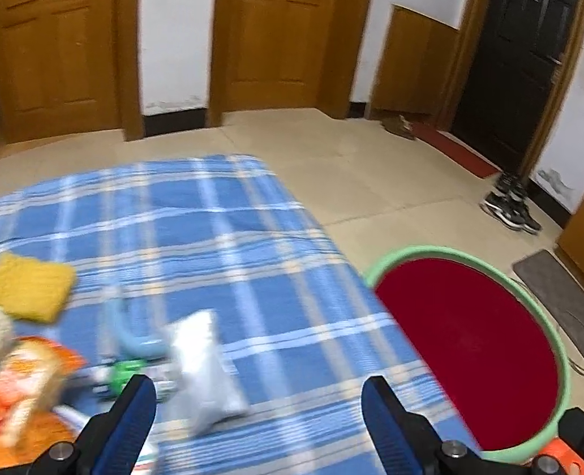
<question>Please tell me the depth of the point at (202,260) as seen from the camera.</question>
<answer>0.3 meters</answer>
<question>Find the depth of the point at (432,197).</question>
<answer>1.6 meters</answer>
<question>Which of the point at (190,107) and the point at (44,252) is the camera farther from?</question>
<answer>the point at (190,107)</answer>
<question>the depth at the point at (290,39)?</question>
<answer>2.0 meters</answer>
